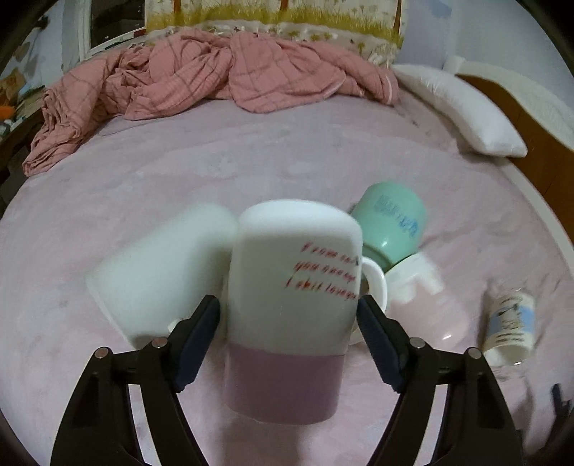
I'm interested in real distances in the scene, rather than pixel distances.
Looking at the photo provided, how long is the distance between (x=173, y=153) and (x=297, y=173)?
0.248 m

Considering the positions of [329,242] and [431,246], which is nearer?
[329,242]

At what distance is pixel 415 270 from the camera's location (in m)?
0.170

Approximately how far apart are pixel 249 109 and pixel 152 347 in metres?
0.631

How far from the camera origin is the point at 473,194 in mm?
395

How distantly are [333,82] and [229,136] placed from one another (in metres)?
0.506

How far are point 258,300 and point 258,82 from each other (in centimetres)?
71.6

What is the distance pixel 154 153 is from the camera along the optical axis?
372mm

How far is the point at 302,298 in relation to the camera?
0.093 meters

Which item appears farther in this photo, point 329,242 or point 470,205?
point 470,205

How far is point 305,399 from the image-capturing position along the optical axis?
82 millimetres

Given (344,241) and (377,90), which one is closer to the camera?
(344,241)

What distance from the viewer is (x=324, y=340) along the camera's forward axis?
0.092 meters

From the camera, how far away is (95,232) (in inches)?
9.36

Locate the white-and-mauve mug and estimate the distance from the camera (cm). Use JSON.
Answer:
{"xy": [292, 305], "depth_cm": 9.2}

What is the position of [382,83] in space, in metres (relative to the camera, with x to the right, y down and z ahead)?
(0.395, -0.645, 0.674)

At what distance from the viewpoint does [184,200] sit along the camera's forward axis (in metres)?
0.292

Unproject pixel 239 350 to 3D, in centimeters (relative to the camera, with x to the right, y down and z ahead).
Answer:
(-2.2, 5.2, 9.4)
